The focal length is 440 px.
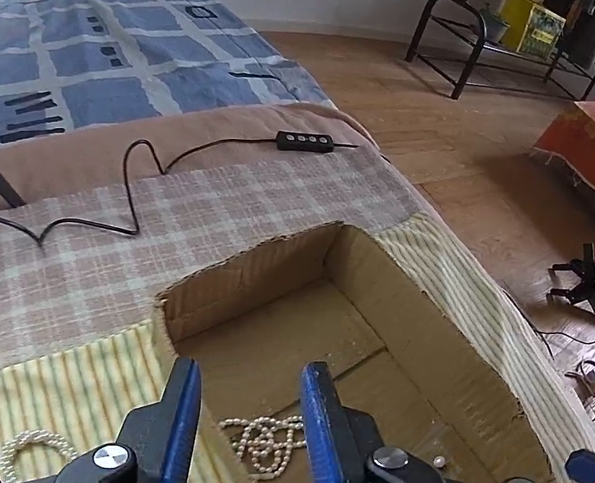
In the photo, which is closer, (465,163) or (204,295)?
(204,295)

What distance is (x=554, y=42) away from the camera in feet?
5.969

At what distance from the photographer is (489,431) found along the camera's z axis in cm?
28.2

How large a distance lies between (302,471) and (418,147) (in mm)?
1177

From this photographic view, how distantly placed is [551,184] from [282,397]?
4.990ft

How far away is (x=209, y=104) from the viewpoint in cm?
55.6

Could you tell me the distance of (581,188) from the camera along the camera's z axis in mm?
1391

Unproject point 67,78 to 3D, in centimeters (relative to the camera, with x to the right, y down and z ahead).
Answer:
(-32.0, -23.8, 54.0)

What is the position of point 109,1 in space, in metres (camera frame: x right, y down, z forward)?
(-0.386, -0.523, 0.791)

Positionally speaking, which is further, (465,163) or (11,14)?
(465,163)

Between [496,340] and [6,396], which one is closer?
[6,396]

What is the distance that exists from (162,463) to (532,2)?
221.0 cm

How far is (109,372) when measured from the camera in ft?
0.878

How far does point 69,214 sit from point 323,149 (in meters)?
0.294

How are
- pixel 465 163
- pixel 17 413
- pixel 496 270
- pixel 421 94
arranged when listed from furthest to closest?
pixel 421 94 → pixel 465 163 → pixel 496 270 → pixel 17 413

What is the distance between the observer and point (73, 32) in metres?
0.654

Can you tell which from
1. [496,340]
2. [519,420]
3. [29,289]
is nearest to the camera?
[519,420]

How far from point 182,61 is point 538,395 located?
65.0 centimetres

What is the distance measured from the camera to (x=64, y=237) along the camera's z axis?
33.5cm

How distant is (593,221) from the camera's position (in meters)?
1.364

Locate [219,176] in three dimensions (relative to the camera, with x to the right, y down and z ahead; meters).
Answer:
(-0.077, -0.065, 0.434)

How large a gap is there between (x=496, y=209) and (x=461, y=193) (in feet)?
0.397

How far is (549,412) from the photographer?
1.123 ft
